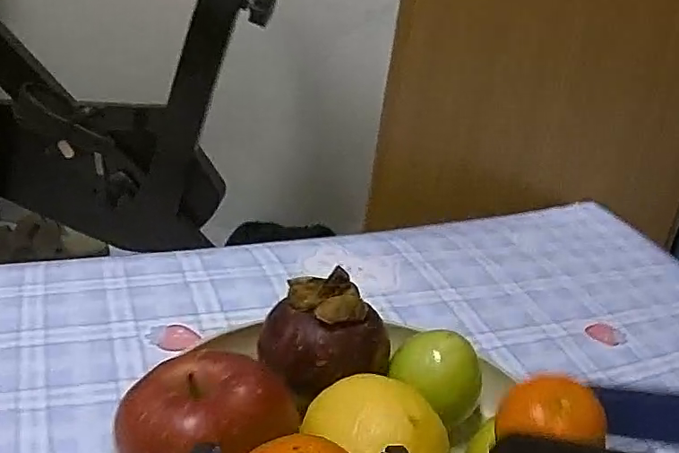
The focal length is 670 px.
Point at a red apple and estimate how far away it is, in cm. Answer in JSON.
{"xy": [200, 413], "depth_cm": 23.2}
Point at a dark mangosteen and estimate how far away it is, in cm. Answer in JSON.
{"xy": [321, 335], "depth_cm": 28.2}
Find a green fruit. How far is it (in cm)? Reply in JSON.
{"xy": [435, 361], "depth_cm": 28.8}
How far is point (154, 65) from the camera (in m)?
1.20
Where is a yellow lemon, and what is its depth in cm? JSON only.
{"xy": [376, 420], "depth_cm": 23.7}
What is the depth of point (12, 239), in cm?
125.4
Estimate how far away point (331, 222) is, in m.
1.33
